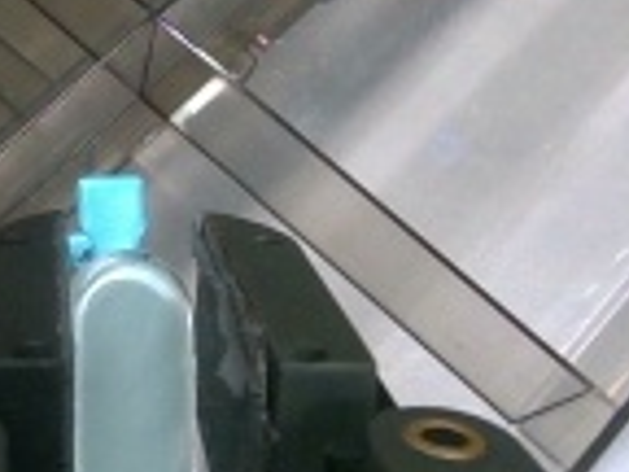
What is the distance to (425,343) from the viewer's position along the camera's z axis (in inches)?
6.41

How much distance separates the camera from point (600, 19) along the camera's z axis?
20.0cm

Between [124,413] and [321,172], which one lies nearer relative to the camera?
[124,413]

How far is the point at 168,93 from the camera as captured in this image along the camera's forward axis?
0.174 meters

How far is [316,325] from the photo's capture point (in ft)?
0.290

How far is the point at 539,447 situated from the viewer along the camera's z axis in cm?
15.9

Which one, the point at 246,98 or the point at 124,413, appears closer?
the point at 124,413

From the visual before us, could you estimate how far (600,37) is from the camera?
0.198m

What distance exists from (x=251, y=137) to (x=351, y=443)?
97 millimetres

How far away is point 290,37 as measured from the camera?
18.5 cm

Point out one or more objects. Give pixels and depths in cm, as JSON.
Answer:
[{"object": "tube", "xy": [128, 452], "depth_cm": 9.0}]

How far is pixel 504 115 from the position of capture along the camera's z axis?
0.186 meters

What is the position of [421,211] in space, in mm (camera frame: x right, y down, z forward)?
(17, -4, 173)

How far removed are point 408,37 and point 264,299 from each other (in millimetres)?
109

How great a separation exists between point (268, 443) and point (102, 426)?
0.018 meters

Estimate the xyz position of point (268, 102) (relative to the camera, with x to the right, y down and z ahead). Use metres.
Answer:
(-0.009, -0.024, 0.177)
